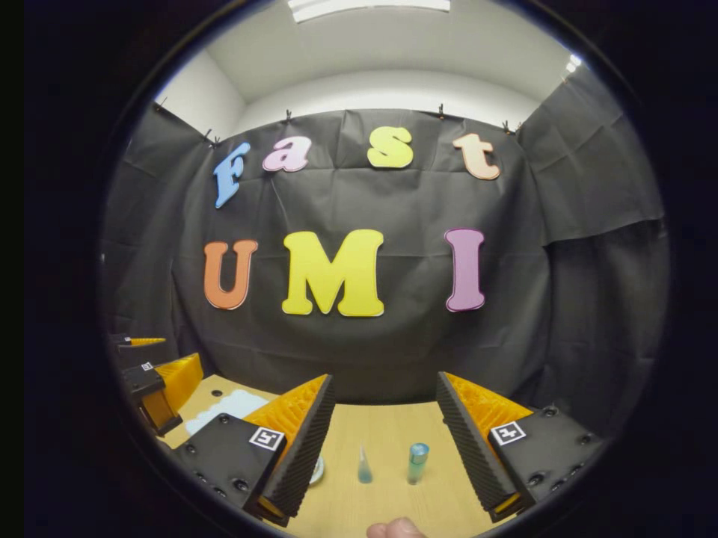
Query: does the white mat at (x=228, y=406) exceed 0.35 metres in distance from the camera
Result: Yep
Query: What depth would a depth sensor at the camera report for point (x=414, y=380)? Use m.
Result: About 0.719 metres
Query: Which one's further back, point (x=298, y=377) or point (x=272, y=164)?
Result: Point (x=272, y=164)
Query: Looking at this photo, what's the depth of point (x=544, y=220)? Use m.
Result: About 0.801 metres
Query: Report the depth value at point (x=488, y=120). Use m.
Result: About 0.935 metres
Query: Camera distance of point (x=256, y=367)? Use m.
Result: About 0.763 metres
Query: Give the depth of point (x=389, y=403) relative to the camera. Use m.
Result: About 0.722 metres
